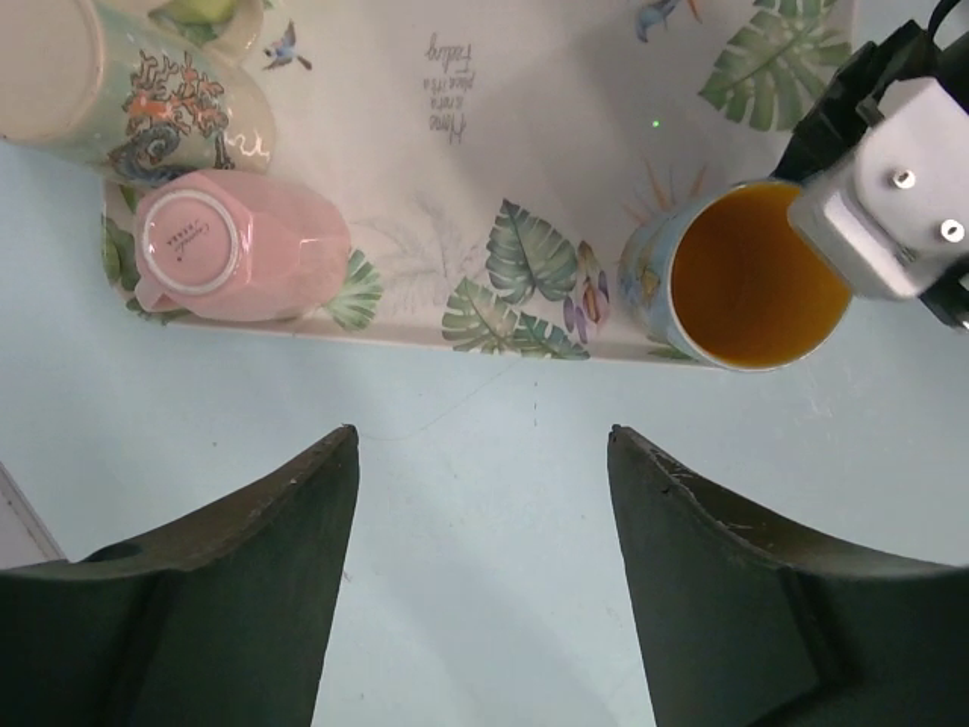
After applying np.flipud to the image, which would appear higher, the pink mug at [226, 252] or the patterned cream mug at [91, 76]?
the pink mug
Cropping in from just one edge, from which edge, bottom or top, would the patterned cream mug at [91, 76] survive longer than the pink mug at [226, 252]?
bottom
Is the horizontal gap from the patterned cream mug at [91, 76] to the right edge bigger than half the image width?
yes
